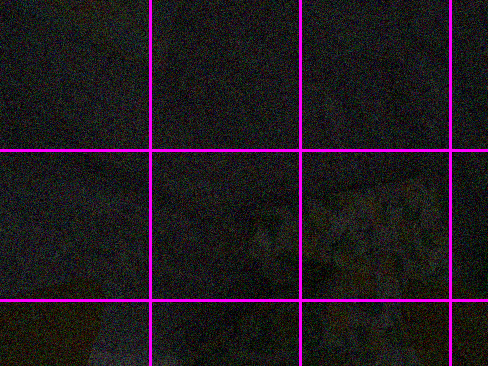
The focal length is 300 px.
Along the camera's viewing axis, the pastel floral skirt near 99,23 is 14.8 centimeters out.
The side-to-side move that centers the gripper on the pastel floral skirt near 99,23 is 7.7 centimeters left.
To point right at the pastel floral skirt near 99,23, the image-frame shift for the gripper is up.
